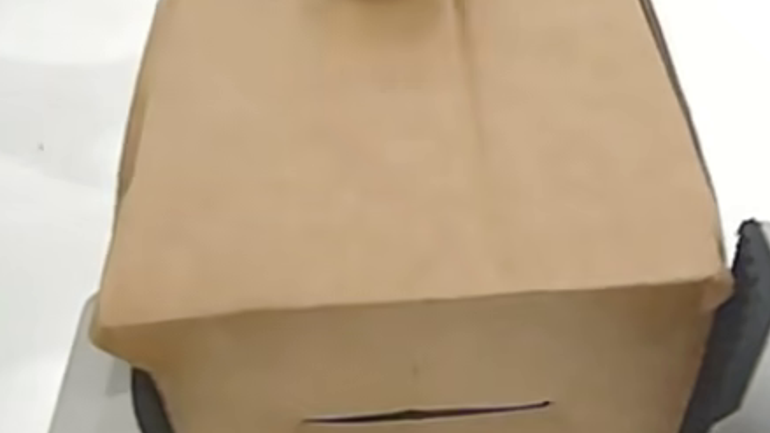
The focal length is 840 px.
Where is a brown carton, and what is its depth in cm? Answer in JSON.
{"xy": [418, 262], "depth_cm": 10.4}
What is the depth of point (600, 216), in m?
0.11
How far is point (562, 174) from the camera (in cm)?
11.0
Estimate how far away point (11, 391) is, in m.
0.36
